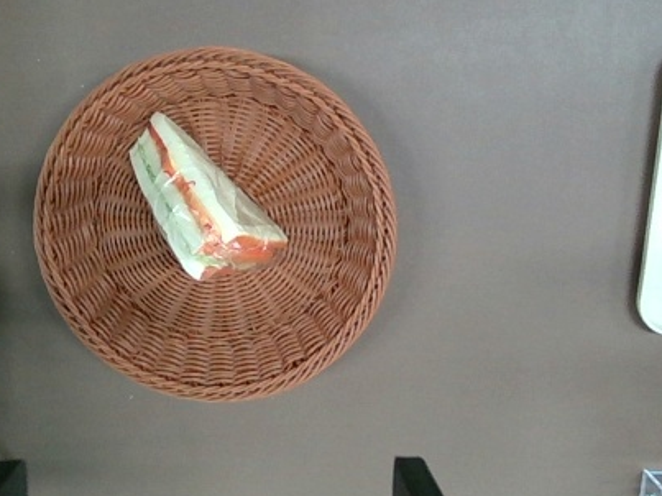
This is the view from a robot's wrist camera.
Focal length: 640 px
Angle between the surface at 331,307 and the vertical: 36°
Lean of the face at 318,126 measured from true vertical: 29°
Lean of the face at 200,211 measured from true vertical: 51°
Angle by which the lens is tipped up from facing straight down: 14°
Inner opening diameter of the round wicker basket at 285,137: 27.3 cm
